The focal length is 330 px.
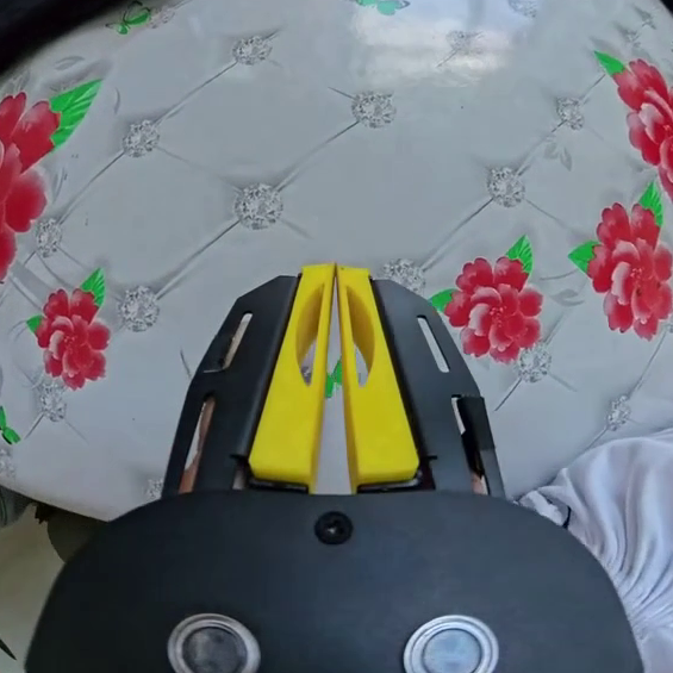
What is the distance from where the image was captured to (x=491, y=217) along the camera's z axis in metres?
0.224

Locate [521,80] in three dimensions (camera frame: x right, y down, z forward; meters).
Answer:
(0.170, -0.221, 0.212)

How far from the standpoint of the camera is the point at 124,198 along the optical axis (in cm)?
21.2

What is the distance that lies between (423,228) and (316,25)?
0.664 feet

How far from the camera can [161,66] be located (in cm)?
19.9

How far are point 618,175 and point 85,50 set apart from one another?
0.545m

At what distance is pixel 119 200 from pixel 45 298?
0.107 meters

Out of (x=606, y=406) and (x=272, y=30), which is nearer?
(x=272, y=30)

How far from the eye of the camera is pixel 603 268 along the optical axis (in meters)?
0.230

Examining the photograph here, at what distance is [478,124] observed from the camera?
21.6cm

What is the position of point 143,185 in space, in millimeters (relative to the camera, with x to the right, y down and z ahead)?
(-149, -108, 212)

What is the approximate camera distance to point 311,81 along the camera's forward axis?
0.682 ft

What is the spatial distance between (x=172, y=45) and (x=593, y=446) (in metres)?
0.519

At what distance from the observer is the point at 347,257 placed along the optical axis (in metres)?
0.223

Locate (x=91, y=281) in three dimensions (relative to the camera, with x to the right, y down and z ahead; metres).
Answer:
(-0.191, -0.033, 0.217)

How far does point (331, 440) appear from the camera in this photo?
0.747ft

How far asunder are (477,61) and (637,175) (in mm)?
202

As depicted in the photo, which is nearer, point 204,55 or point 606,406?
point 204,55

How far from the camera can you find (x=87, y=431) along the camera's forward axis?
222 mm

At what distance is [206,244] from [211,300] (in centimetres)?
4.0
